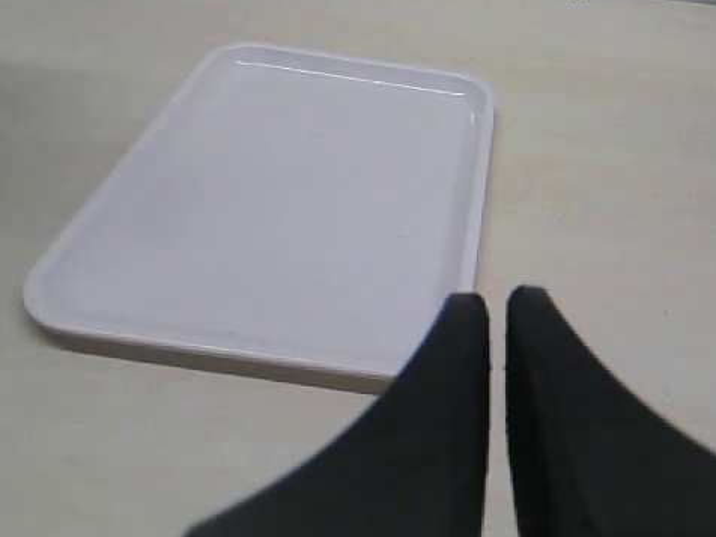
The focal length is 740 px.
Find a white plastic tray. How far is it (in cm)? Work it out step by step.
Pixel: (291, 220)
Edges: (105, 181), (479, 234)
Size in pixels = √((479 − 105)² + (234 − 181)²) = 378 px
Actual size ≈ 19.9 cm
Distance from the camera = focal length × actual size / size in pixels = 740 × 19.9 / 378 = 39.0 cm
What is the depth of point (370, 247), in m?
0.388
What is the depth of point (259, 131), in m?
0.458
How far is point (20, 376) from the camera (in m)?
0.307
